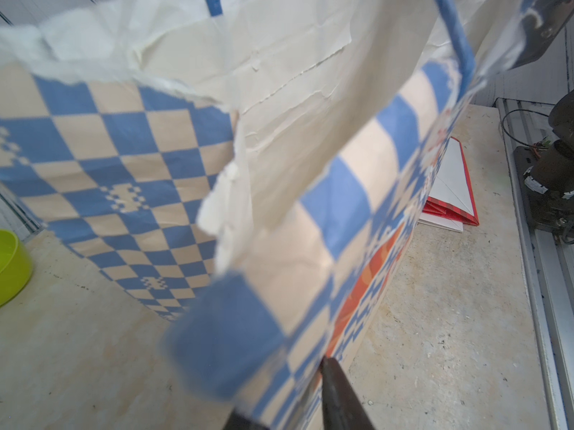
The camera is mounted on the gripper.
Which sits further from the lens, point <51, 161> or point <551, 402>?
point <551, 402>
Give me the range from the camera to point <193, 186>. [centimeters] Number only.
8.0
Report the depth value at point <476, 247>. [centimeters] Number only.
33.9
